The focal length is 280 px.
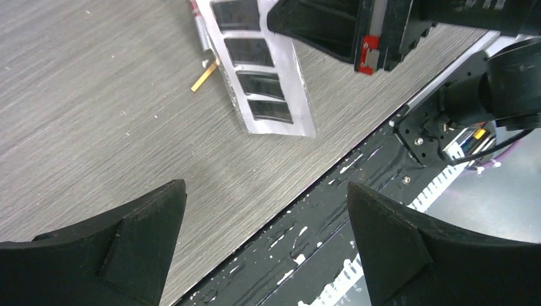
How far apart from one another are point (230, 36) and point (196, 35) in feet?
0.381

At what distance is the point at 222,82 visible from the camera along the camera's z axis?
1.057 ft

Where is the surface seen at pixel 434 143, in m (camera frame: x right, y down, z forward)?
(0.226, -0.016, 0.377)

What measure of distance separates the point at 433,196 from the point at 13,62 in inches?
20.33

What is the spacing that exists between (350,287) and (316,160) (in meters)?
0.164

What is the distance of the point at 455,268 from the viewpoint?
2.47 inches

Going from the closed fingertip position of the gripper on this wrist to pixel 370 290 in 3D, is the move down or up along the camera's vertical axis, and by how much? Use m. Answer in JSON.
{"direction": "down", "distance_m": 0.039}

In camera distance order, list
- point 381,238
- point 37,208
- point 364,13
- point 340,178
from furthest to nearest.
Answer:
1. point 340,178
2. point 37,208
3. point 364,13
4. point 381,238

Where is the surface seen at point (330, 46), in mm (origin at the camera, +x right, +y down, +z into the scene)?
(36, -66, 166)

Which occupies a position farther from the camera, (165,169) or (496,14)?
(165,169)

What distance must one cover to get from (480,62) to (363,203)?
1.383ft

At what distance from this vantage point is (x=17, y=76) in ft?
0.897

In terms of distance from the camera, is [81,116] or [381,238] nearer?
[381,238]

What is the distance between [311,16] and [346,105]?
204 mm

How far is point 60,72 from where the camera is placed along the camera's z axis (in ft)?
0.927

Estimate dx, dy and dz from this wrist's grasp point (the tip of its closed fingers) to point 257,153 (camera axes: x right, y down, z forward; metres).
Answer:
(-0.013, -0.020, 0.178)

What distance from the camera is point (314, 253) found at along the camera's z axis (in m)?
0.334

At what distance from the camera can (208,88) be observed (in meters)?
0.318

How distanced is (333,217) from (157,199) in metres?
0.270

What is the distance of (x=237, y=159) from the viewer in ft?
1.053

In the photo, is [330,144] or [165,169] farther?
[330,144]

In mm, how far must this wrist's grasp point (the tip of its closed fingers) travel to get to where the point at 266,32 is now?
123

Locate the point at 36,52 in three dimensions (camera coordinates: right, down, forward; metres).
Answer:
(-0.239, -0.104, 0.278)

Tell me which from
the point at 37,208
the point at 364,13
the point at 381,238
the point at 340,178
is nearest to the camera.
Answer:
the point at 381,238

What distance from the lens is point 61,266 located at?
2.39 inches

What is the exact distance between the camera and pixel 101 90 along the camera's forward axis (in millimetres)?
291

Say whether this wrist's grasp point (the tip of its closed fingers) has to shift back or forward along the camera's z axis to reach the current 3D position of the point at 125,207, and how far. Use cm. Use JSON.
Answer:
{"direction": "back", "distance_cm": 4.8}
